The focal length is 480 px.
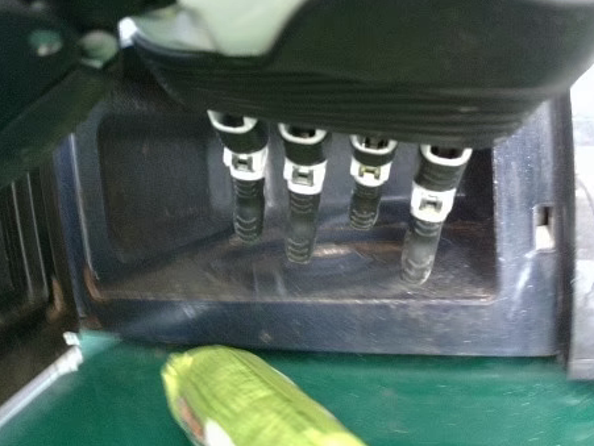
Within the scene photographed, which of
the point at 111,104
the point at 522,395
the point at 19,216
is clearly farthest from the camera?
the point at 111,104

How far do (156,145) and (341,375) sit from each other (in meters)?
0.30

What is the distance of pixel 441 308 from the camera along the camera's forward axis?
270 millimetres

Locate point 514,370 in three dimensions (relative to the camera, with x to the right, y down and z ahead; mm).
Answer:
(127, 87, 256)

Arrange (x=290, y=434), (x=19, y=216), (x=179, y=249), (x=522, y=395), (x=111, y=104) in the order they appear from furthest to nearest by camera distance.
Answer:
(x=179, y=249) → (x=111, y=104) → (x=19, y=216) → (x=522, y=395) → (x=290, y=434)

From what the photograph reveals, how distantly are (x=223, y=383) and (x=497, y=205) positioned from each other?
0.17 meters

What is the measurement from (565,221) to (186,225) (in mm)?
378

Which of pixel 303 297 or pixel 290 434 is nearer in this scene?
pixel 290 434

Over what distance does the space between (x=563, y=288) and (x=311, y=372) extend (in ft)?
0.52

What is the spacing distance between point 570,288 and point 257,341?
0.20m

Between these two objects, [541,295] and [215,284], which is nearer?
[541,295]

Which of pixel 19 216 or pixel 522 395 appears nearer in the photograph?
pixel 522 395

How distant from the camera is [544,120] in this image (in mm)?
231

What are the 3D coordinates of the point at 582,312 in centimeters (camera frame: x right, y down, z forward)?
(14.0, 4.4, 20.8)

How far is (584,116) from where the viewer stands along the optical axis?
7.72 inches

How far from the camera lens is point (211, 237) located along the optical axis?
531 mm

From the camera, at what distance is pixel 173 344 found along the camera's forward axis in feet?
1.14

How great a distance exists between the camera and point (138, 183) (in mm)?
439

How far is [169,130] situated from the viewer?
0.48 metres

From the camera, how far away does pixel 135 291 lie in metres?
0.36

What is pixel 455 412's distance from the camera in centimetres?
22.6

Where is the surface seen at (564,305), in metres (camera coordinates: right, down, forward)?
(0.141, 0.044, 0.228)

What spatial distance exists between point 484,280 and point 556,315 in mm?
47
